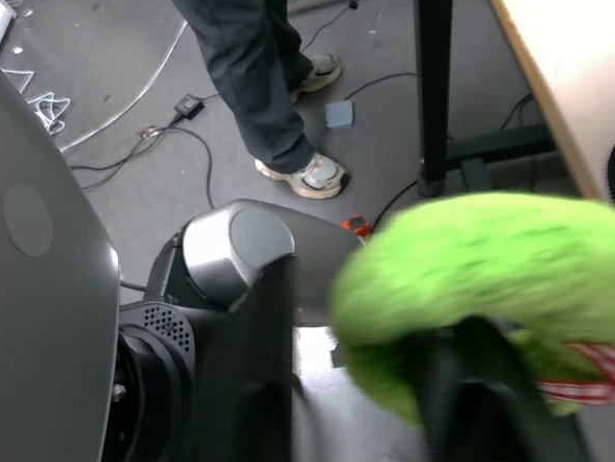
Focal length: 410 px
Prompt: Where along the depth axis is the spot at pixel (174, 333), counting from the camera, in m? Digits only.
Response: 0.229

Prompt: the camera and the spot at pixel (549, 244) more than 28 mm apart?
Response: yep

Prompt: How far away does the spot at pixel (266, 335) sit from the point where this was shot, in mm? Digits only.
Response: 67

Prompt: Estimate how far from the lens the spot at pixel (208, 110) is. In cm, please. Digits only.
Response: 129.5

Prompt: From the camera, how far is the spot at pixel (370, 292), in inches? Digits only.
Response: 2.9

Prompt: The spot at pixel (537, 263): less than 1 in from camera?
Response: nope

